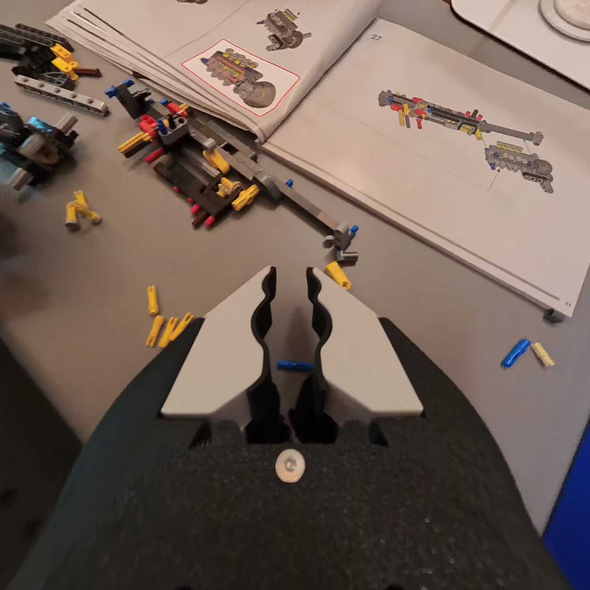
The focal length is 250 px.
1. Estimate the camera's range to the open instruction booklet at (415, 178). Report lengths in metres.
0.202 m
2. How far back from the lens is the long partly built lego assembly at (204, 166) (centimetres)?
19.4 cm
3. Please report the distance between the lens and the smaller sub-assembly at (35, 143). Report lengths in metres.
0.181 m
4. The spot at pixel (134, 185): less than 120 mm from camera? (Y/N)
N
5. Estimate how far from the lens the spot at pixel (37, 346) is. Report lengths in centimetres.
16.7 cm
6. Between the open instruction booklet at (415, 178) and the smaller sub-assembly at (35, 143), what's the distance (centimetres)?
29.0 cm
